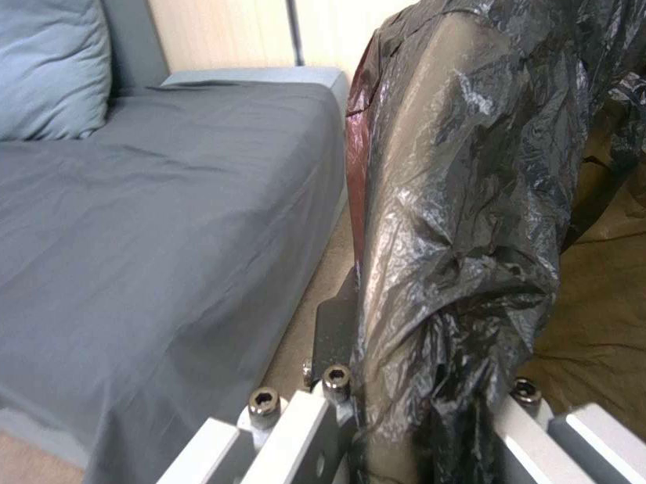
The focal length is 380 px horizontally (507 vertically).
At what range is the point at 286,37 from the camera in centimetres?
100.6

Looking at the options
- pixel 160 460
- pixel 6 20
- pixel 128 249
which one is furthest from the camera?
pixel 6 20

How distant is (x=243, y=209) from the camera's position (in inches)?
24.22

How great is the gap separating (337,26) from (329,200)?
332mm

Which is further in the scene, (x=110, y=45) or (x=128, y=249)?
(x=110, y=45)

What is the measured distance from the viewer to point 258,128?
79.0cm

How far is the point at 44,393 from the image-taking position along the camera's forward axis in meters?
0.443

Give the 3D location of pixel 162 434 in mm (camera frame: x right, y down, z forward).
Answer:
(-186, 169, 447)

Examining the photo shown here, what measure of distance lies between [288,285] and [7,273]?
42.7cm

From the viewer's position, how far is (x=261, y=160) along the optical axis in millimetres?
702

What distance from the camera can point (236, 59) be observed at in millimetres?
1092

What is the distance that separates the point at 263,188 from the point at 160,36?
721 mm

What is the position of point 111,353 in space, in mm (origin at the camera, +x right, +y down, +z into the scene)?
(-241, 96, 443)

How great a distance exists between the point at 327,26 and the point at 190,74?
41.8 cm

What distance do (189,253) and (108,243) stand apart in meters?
0.142

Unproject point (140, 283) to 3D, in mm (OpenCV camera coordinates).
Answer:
(-241, 42, 515)

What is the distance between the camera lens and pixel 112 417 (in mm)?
415

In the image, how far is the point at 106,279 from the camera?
532 millimetres

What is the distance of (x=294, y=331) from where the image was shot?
2.719 feet

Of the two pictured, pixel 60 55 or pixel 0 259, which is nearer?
pixel 0 259

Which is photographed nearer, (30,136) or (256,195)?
(256,195)

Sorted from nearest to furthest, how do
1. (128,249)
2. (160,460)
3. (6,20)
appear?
(160,460)
(128,249)
(6,20)

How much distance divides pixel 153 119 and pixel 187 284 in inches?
20.54
